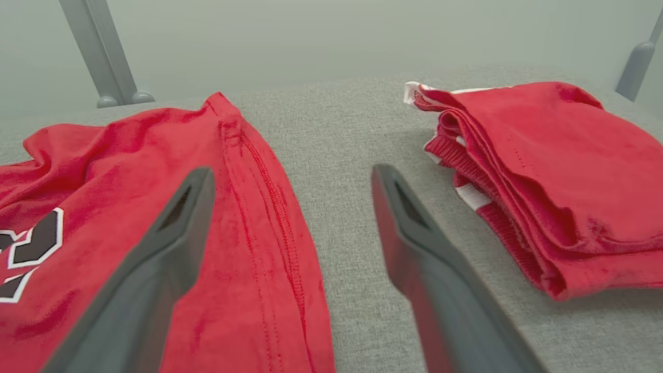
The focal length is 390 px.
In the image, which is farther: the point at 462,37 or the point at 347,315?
the point at 462,37

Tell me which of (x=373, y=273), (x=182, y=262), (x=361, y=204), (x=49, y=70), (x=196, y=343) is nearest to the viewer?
(x=182, y=262)

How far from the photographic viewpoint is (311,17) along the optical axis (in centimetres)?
64.0

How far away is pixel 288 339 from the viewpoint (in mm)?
194

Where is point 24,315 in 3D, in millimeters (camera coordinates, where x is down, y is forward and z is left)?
(63, 175, 146)

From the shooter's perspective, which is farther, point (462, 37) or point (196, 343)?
point (462, 37)

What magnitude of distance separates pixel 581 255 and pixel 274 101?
0.278 meters

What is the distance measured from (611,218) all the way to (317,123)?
0.211 metres

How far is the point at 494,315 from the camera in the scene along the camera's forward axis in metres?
0.075

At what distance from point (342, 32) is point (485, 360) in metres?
0.665

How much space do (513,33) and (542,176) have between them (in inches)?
23.97

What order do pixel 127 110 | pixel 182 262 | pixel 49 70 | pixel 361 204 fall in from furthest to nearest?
pixel 49 70
pixel 127 110
pixel 361 204
pixel 182 262

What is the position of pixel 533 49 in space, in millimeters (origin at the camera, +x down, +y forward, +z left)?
(-249, 744, -363)

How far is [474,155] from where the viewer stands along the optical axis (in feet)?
0.744

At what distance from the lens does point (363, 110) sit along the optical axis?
363mm

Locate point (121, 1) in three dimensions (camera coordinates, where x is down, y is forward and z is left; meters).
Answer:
(-0.298, 0.573, 0.338)

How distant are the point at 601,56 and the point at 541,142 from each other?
2.196 ft

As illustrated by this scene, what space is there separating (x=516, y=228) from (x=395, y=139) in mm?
122

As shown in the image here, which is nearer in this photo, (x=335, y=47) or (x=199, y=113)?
(x=199, y=113)

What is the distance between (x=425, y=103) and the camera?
0.273 m

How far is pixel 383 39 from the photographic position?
68.8 cm

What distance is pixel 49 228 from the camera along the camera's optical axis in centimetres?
22.5

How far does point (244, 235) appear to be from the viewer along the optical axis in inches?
9.48
